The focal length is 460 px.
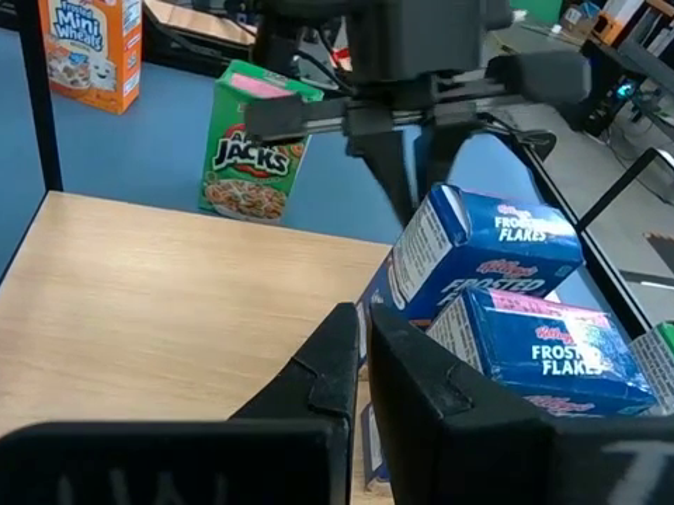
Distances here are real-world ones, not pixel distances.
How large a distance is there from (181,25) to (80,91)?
23.9cm

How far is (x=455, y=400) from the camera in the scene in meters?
0.06

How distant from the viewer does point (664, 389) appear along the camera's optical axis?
0.20 metres

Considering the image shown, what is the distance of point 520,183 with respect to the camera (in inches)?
23.69

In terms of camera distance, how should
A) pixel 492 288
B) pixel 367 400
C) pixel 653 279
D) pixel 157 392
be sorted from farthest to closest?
pixel 653 279
pixel 367 400
pixel 157 392
pixel 492 288

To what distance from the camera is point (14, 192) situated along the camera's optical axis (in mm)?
337

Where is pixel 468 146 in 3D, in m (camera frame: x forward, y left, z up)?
(0.628, -0.178, 0.144)

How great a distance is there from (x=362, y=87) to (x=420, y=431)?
0.21 metres

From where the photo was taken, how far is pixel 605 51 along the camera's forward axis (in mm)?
3193

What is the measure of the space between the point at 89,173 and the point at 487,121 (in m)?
0.54

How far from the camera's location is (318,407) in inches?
2.42

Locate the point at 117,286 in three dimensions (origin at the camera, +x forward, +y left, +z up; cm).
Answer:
(26.6, 12.9, -2.0)

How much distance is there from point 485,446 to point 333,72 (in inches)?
23.98

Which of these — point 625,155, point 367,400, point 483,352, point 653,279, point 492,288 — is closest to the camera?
point 483,352

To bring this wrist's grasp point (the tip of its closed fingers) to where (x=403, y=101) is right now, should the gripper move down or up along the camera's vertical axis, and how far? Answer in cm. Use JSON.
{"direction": "up", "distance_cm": 9.9}

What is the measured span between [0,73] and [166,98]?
152mm

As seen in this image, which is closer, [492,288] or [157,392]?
[492,288]

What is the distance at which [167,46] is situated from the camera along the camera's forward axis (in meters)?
0.53

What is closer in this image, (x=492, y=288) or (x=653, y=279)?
(x=492, y=288)

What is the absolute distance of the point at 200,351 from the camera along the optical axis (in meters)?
0.26

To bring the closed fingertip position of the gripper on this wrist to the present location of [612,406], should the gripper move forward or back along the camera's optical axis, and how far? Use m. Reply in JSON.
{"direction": "forward", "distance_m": 0.059}

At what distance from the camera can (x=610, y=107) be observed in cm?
319.5

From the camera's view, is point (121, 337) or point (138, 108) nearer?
point (121, 337)

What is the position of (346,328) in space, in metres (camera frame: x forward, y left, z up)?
(0.090, -0.002, -0.015)

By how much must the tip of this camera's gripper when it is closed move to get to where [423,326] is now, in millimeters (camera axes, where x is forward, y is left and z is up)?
(106, -32, -16)

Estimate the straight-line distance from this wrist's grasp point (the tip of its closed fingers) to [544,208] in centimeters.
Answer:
14.6

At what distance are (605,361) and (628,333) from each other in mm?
353
